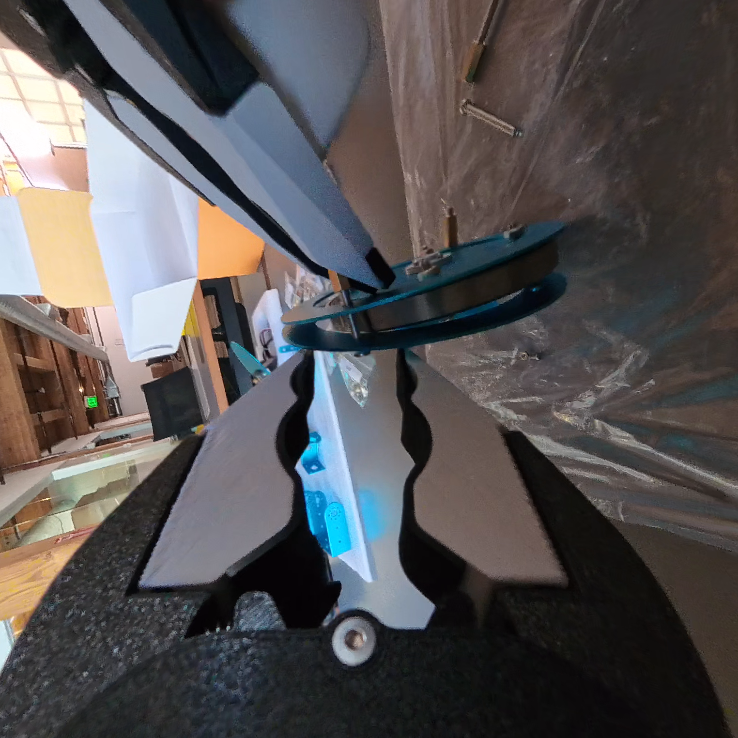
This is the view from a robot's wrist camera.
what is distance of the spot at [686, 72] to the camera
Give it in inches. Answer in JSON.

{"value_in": 5.1}

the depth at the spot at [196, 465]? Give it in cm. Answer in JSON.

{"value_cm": 8.2}

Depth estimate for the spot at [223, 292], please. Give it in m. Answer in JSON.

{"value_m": 1.310}

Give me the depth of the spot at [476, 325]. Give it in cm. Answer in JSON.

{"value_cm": 11.8}

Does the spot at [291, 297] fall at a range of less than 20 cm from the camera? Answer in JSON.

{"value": false}

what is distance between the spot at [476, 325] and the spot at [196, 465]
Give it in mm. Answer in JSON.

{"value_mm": 85}

